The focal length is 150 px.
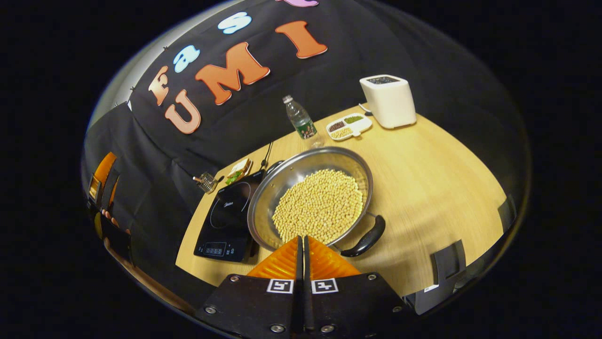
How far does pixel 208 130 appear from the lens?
75.8cm

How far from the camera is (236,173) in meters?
0.622

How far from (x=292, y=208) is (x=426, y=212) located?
0.265 meters

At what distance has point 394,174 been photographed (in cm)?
27.5

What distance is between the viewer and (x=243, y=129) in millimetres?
770

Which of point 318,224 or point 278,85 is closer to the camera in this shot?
point 318,224

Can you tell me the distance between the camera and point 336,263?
0.310ft

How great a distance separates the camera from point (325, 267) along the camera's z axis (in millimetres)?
92

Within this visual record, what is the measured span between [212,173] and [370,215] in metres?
1.083

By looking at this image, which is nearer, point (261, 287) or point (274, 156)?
point (261, 287)

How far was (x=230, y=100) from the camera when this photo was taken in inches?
24.83

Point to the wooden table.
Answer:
(437,188)

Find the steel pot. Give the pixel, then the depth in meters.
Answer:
(310, 200), 0.317 meters

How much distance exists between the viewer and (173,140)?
0.770 m

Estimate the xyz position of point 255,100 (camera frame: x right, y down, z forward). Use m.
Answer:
(-0.204, -0.470, 0.643)

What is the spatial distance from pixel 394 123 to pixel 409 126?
54 mm

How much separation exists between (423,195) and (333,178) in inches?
7.41

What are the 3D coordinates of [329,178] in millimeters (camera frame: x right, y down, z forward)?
(69, -15, 326)

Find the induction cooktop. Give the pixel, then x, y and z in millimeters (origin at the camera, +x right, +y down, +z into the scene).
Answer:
(225, 219), at (-205, 115, 405)

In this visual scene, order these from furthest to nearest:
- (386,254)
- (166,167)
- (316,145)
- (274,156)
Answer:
(166,167) → (274,156) → (316,145) → (386,254)
